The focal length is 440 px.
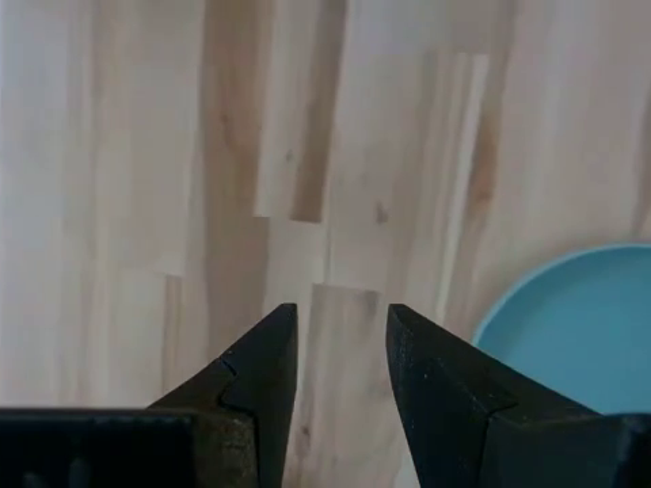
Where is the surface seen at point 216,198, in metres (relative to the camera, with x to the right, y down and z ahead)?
(-0.072, -0.030, 0.286)

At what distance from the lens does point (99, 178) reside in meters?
0.29

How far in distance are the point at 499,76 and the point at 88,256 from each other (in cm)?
29.0

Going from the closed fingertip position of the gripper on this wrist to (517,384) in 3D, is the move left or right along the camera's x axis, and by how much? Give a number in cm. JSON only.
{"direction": "right", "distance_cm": 2.3}

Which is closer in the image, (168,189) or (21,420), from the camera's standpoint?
(21,420)

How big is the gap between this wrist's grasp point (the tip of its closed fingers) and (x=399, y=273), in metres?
0.18

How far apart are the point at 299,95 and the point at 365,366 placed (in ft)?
0.60

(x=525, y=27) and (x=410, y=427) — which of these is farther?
(x=525, y=27)

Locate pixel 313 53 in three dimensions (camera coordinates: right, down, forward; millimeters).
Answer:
(-7, -117, 270)

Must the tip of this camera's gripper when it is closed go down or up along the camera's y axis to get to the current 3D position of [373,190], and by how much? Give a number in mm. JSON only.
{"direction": "up", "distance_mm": 54}

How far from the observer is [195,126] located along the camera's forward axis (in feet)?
0.92

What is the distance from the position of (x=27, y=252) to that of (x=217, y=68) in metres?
0.18

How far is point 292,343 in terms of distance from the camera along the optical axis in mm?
86

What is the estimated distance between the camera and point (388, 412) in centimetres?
30.2

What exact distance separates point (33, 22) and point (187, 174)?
139 millimetres

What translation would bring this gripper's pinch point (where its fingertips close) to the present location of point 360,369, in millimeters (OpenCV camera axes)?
(17, 65, 189)

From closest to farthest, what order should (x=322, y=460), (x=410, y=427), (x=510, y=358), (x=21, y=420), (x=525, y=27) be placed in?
1. (x=21, y=420)
2. (x=410, y=427)
3. (x=525, y=27)
4. (x=510, y=358)
5. (x=322, y=460)

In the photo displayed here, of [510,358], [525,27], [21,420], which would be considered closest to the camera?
[21,420]

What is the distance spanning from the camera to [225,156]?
0.923ft

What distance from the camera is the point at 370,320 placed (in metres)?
0.29

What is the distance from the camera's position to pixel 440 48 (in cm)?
26.6

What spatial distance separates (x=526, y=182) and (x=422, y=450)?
233mm

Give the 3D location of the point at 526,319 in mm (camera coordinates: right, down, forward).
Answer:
(128, 48, 284)

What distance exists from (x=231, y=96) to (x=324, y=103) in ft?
0.20

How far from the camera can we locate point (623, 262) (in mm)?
276

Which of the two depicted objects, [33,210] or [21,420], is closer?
[21,420]

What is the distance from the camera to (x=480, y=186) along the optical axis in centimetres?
27.7
